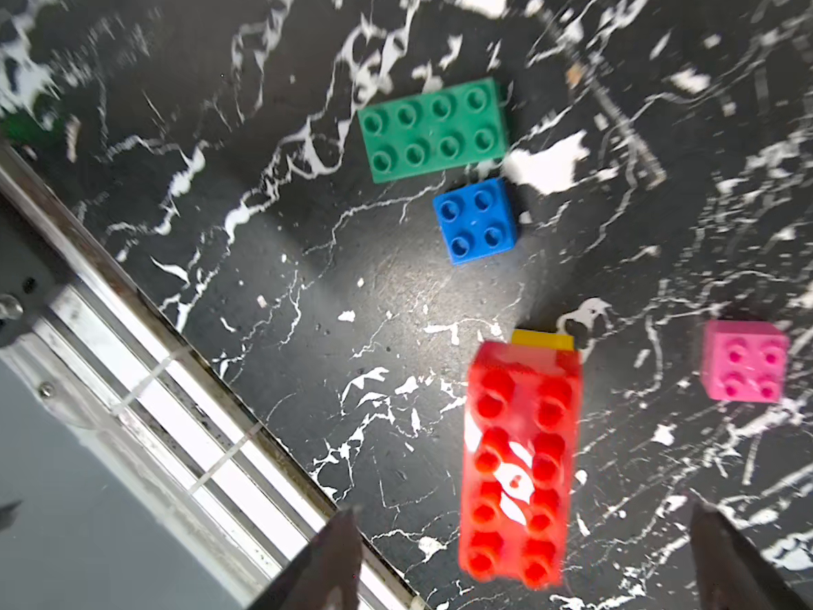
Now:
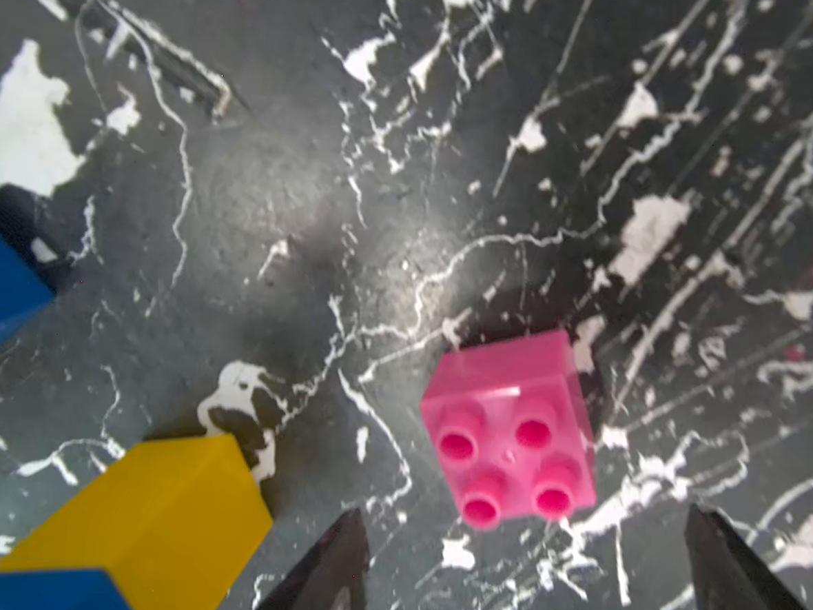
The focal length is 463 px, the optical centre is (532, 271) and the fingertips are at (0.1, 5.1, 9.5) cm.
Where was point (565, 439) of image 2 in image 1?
[779, 363]
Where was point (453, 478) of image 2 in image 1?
[724, 371]
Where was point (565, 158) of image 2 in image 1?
[798, 247]
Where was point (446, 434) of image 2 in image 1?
[731, 350]
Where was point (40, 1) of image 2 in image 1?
[595, 120]
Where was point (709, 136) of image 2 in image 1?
out of view
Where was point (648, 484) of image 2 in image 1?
[782, 413]
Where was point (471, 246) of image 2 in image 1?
[741, 273]
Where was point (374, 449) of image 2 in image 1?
[647, 362]
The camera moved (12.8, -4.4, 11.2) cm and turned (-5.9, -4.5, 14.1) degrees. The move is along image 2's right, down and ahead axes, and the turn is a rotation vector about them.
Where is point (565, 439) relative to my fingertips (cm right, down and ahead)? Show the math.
In image 1: (779, 363)
Lens distortion: small
With the camera's turn undone = (779, 363) rotated by (5.9, 4.5, -14.1) degrees = (835, 248)
Parallax in x = 835 - 565 = 270 px
Pixels from centre = 835 - 532 = 303 px
Depth = (focal length * move right - pixels from centre * move ahead) / parallax = (463 * 12.8 - 303 * 11.2) / 270 = (5926.4 - 3393.6) / 270 = 2532.8 / 270 = 9.4 cm
Right of the camera: about 0.7 cm
Down from the camera: about 3.2 cm
Offset = (right, down, depth) - fingertips = (0.7, 3.2, 9.4) - (0.1, 5.1, 9.5) = (0.6, -1.9, -0.1) cm
Would the fingertips close on that exact spot? maybe
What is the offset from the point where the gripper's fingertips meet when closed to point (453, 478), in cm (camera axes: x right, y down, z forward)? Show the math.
In image 1: (724, 371)
Lens distortion: small
With the camera's turn undone = (724, 371) rotated by (5.9, 4.5, -14.1) degrees = (779, 270)
Parallax in x = 779 - 453 = 326 px
Pixels from centre = 779 - 532 = 247 px
Depth = (focal length * move right - pixels from centre * move ahead) / parallax = (463 * 12.8 - 247 * 11.2) / 326 = (5926.4 - 2766.4) / 326 = 3160 / 326 = 9.7 cm
Right of the camera: about -1.7 cm
Down from the camera: about 4.0 cm
Offset = (right, down, depth) - fingertips = (-1.7, 4.0, 9.7) - (0.1, 5.1, 9.5) = (-1.8, -1.1, 0.2) cm
Would the fingertips close on that exact spot? maybe
